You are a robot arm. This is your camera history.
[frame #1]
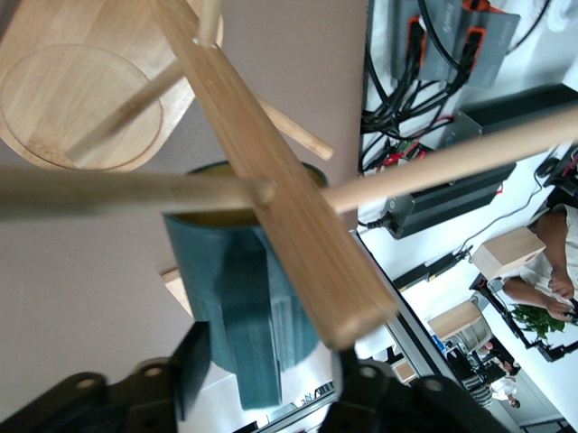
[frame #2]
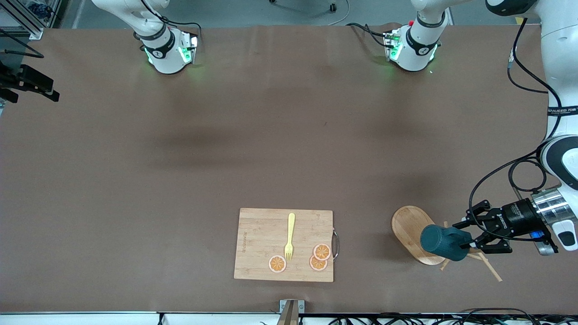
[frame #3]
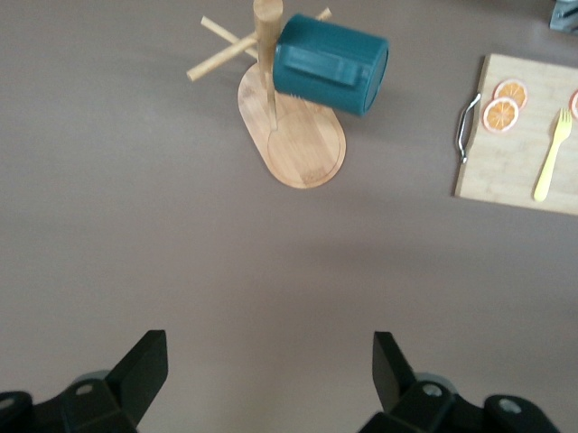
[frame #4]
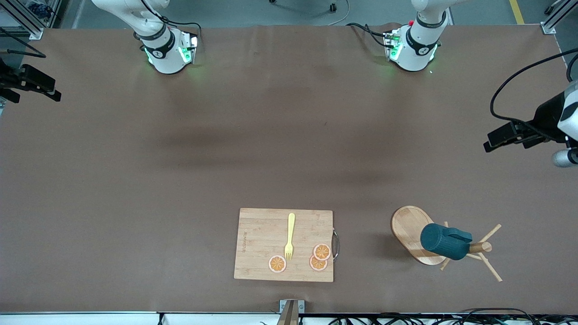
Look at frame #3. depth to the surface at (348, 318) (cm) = 64.3
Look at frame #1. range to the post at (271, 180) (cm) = 12.0
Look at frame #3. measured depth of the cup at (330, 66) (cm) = 32.5
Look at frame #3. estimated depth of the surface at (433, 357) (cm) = 67.0
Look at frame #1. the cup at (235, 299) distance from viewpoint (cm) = 13.4
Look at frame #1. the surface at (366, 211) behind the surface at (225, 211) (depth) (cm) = 51.1
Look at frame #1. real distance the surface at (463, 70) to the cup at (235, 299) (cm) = 40.8
